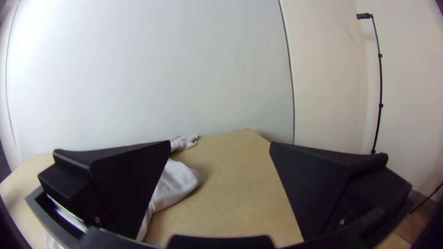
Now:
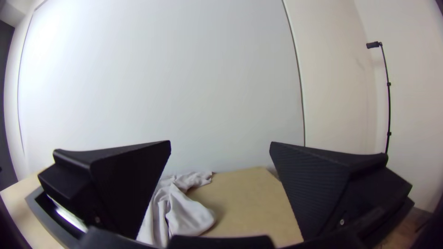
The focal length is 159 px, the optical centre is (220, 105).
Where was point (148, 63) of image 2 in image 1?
[132, 27]
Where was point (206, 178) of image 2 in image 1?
[191, 141]
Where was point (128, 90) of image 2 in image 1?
[112, 55]
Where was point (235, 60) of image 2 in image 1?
[221, 22]
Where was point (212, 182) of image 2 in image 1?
[197, 145]
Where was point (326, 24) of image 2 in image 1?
out of view
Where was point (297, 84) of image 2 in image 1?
[285, 49]
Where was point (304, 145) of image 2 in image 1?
[293, 111]
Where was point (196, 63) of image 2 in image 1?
[181, 25]
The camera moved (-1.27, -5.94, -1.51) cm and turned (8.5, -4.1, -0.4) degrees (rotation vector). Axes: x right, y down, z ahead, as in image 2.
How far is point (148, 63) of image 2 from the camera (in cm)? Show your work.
In image 1: (132, 27)
Lens distortion: too large to triangulate
Depth ≈ 55.6 cm
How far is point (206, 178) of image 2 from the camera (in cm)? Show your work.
In image 1: (191, 141)
Lens distortion: too large to triangulate
Depth ≈ 51.2 cm
